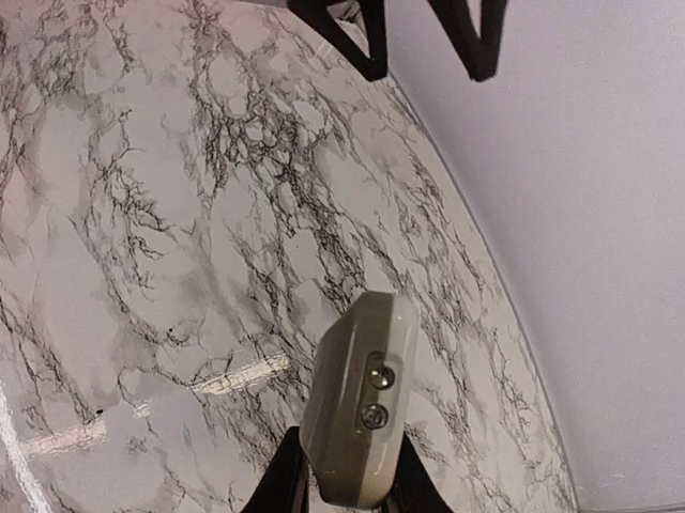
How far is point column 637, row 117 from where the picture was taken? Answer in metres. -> 0.374
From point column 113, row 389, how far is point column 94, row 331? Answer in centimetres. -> 4.8
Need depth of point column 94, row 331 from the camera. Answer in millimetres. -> 245
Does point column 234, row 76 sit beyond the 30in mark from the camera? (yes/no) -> no
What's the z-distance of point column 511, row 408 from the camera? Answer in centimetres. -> 47.1
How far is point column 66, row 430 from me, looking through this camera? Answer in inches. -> 8.0
